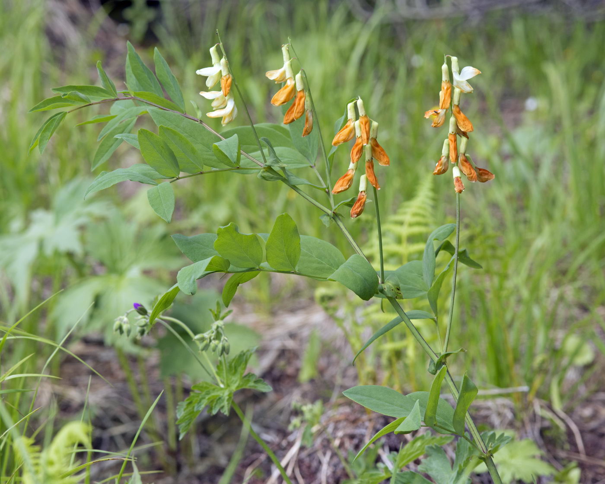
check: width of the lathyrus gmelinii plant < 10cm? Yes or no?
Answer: No.
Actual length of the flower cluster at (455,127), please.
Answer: 7.6cm.
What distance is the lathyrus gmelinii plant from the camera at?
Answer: 44.2cm.
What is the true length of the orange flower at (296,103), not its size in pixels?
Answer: 3.0cm.
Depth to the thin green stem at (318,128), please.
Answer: 46.6cm.
